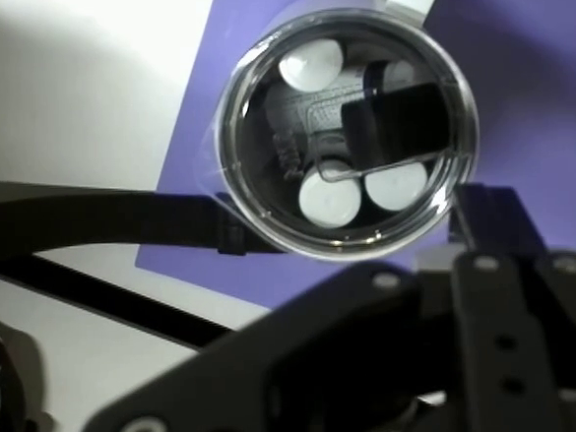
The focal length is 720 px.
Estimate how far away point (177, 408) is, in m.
0.09
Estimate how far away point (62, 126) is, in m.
0.34
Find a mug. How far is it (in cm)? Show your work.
Pixel: (347, 52)
Opposite edges: (215, 118), (468, 83)
Apparent span = √((468 − 215)² + (118 − 83)²) = 255 px
True span ≈ 8.3 cm
Depth = focal length × true span / apparent span = 720 × 8.3 / 255 = 23.4 cm
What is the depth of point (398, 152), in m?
0.23
